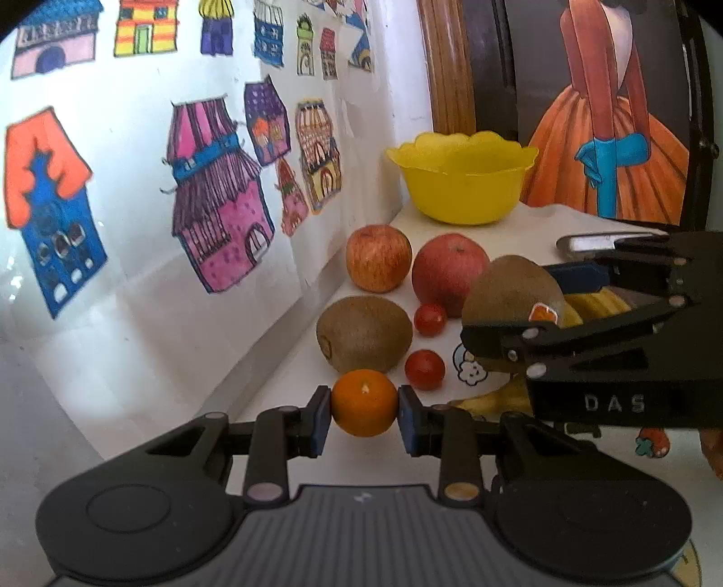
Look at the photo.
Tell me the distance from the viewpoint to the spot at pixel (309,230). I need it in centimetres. 27.0 centimetres
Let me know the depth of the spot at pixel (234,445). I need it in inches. 3.6 inches
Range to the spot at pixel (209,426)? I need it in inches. 3.4 inches
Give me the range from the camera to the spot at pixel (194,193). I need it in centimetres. 15.4 centimetres
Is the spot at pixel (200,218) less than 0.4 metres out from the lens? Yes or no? Yes
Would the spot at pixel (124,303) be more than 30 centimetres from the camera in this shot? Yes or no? No
